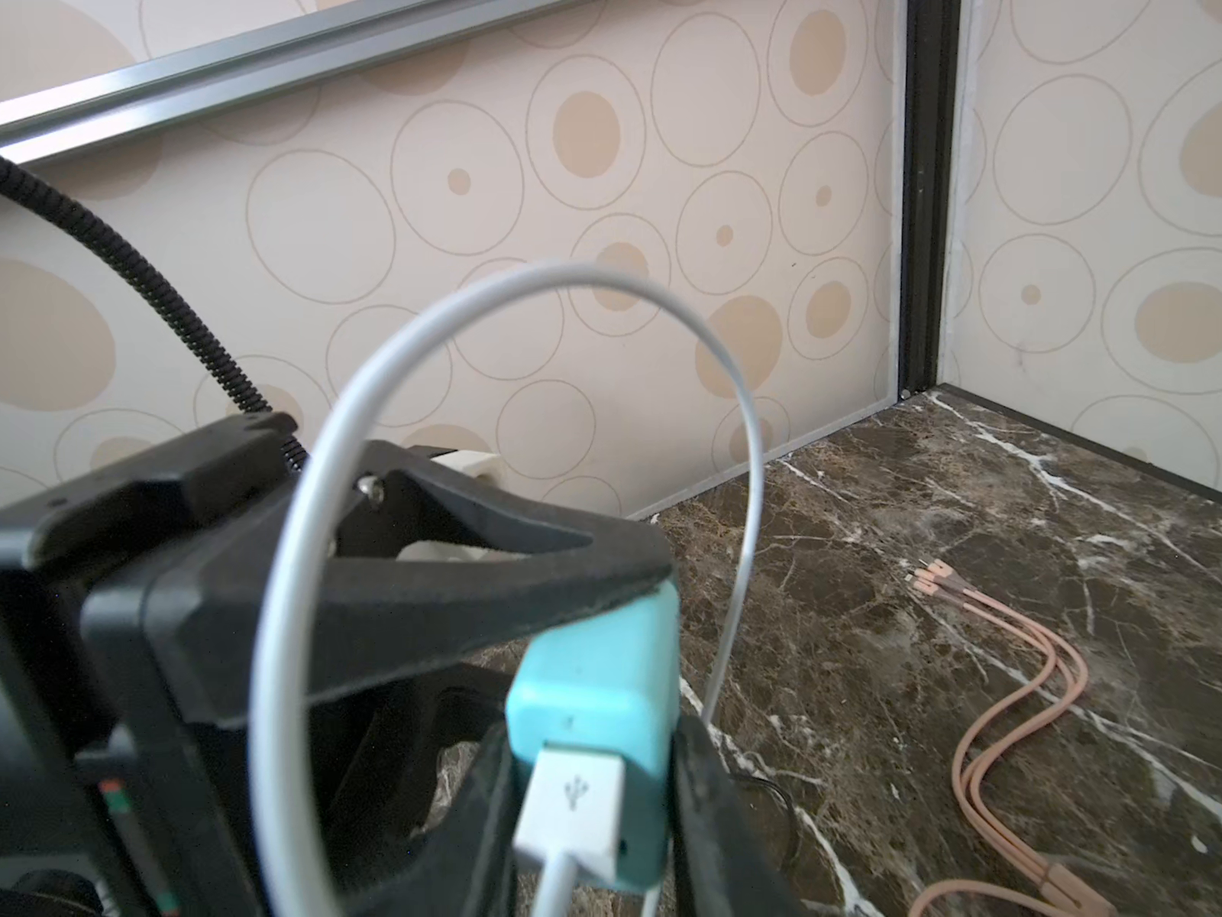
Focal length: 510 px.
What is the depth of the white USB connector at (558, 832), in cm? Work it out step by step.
True size ≈ 1.5 cm
Edges: (515, 830), (619, 836)
Apparent size = √((619 − 515)² + (836 − 830)²) = 104 px
Depth = focal length × true size / apparent size = 510 × 1.5 / 104 = 7.4 cm
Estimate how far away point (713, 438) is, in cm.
59.4
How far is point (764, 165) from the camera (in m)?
0.486
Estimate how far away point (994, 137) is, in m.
0.463
